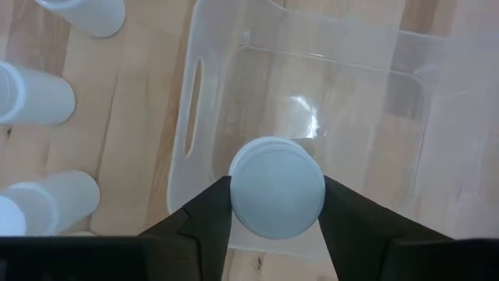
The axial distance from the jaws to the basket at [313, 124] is 10.8cm.
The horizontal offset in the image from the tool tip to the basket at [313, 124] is 4.2cm to the right.
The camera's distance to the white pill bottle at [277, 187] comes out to 9.7cm.
